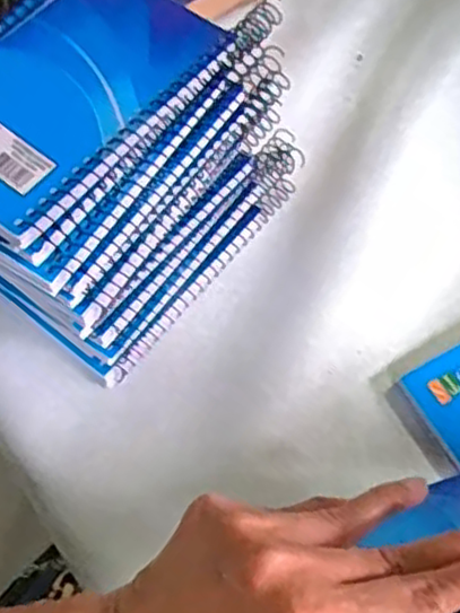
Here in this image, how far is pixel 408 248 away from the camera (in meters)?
0.427

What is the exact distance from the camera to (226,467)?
0.372 meters

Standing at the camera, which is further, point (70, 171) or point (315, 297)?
point (315, 297)

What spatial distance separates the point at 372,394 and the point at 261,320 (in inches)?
2.71

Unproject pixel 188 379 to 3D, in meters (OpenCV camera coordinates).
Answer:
(-0.022, 0.038, 0.393)

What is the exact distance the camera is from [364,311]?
410mm

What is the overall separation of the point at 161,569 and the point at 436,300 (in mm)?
219

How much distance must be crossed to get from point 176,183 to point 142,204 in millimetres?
24

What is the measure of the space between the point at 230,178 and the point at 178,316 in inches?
3.01

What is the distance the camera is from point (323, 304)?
0.409 meters

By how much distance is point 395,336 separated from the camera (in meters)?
0.406

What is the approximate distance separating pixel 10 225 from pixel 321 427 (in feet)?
0.603

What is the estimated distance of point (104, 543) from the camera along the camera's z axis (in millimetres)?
356

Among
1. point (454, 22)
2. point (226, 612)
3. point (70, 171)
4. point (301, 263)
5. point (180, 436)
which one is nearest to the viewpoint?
point (226, 612)

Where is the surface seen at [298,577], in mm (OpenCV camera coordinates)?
(22, 88, 245)

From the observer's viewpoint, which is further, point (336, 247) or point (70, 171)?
point (336, 247)

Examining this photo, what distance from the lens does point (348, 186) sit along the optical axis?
1.446ft

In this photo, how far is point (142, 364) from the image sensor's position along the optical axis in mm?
396

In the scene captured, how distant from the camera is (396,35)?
0.508m

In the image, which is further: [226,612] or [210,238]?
[210,238]

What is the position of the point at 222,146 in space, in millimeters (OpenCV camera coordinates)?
(-4, -77, 378)

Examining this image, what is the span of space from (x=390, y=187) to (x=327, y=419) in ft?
0.462

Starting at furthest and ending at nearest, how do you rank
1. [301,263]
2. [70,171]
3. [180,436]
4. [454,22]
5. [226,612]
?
1. [454,22]
2. [301,263]
3. [180,436]
4. [70,171]
5. [226,612]
